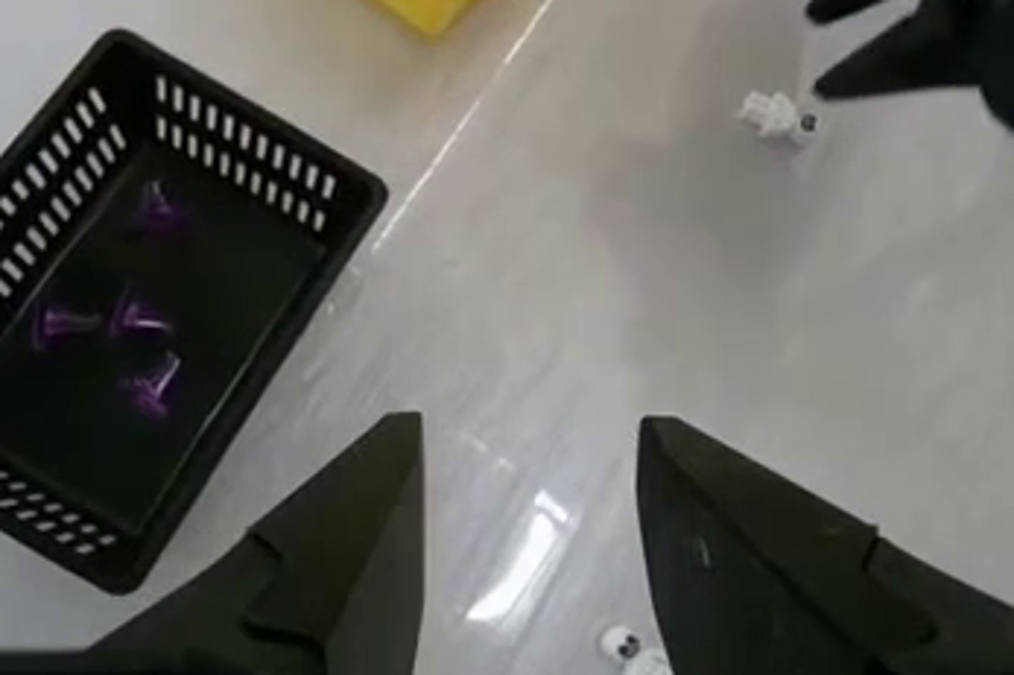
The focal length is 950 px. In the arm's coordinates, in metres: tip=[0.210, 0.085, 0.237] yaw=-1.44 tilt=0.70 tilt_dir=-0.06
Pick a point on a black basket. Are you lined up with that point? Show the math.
Black basket: pixel (54, 369)
Going straight down, the gripper lands at: (372, 571)
Error right in the image ~ -0.115 m
Error up in the image ~ 0.067 m
Image right, in the arm's axes = (cos(yaw), sin(yaw)) = (cos(-1.44), sin(-1.44)) = (0.130, -0.991)
Image up, in the arm's axes = (-sin(yaw), cos(yaw)) = (0.991, 0.130)
Move = error right * image right + error up * image up = -0.115 * (0.130, -0.991) + 0.067 * (0.991, 0.130) = (0.051, 0.123) m
New position = tip + move = (0.210, 0.085) + (0.051, 0.123) = (0.261, 0.208) m
Distance to move = sqrt(0.051**2 + 0.123**2) = 0.133 m
Lined up (within 0.02 m)? 0.133 >= 0.02, so no
